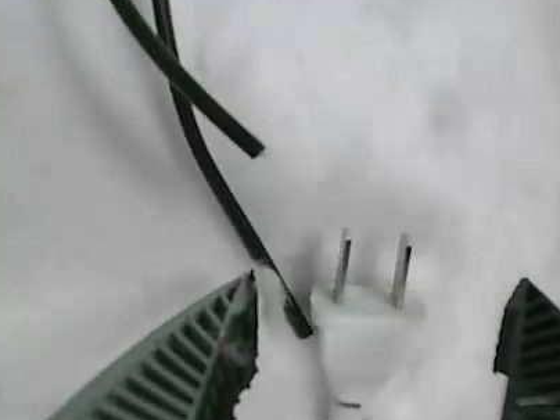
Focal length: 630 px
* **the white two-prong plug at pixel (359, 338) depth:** 0.14 m.
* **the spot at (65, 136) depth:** 0.13 m.
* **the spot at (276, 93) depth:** 0.13 m.
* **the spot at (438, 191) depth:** 0.14 m.
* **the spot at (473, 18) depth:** 0.13 m.
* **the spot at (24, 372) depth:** 0.14 m.
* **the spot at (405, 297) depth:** 0.14 m.
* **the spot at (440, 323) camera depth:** 0.15 m.
